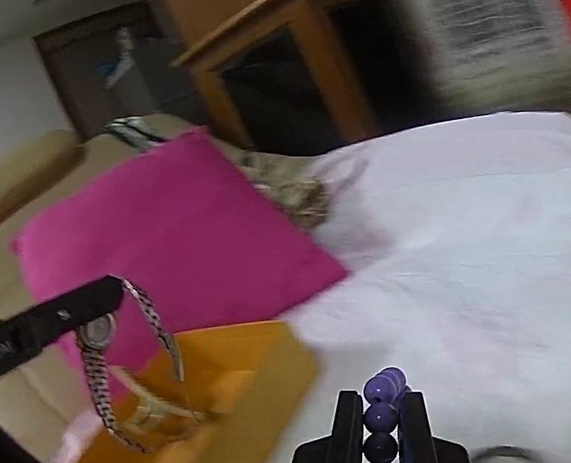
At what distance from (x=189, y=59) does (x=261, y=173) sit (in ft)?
1.506

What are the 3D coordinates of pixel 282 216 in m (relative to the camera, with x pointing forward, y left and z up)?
(0.637, 0.004, 0.021)

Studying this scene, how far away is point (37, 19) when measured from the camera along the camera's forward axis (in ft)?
11.885

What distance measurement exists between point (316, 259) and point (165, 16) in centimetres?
516.2

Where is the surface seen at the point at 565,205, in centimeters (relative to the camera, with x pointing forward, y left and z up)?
(42.8, -30.2, 3.6)

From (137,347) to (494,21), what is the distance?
0.922m

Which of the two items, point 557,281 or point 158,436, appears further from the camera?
point 158,436

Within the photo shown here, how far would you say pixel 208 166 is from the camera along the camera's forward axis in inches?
26.38

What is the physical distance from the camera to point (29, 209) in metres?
0.794

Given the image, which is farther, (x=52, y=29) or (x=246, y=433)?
(x=52, y=29)

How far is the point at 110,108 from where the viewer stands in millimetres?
4320

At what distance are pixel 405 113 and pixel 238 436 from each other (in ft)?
2.948

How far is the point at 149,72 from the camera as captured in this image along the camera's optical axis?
4.044 metres

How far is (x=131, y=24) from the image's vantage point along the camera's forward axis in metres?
4.497

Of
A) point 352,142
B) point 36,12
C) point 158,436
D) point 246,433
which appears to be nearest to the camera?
point 246,433

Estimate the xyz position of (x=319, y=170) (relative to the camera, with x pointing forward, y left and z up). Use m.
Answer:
(0.783, -0.058, 0.105)

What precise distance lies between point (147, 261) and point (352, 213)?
0.303 meters

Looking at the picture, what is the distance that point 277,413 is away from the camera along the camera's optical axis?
0.346 metres

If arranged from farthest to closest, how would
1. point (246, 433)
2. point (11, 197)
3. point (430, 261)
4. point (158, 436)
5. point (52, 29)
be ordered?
point (52, 29), point (11, 197), point (430, 261), point (158, 436), point (246, 433)

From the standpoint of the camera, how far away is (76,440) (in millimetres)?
515

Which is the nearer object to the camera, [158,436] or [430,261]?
[158,436]

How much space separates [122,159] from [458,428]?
0.890m

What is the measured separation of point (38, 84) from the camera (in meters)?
3.794
